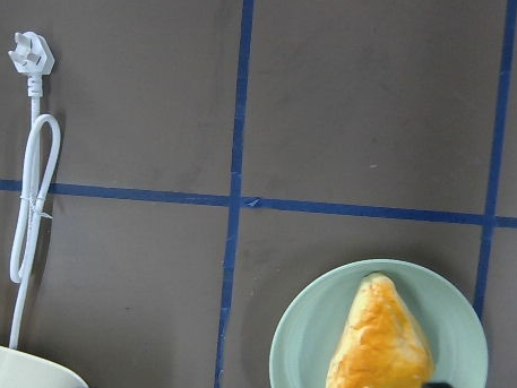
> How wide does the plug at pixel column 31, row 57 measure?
36 millimetres.
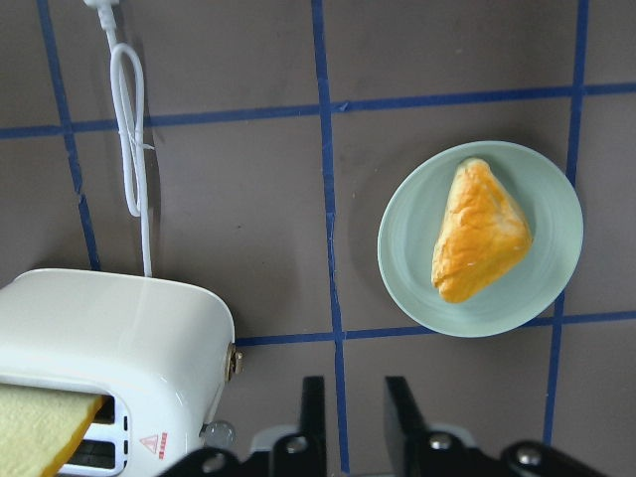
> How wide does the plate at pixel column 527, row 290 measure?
198 millimetres.
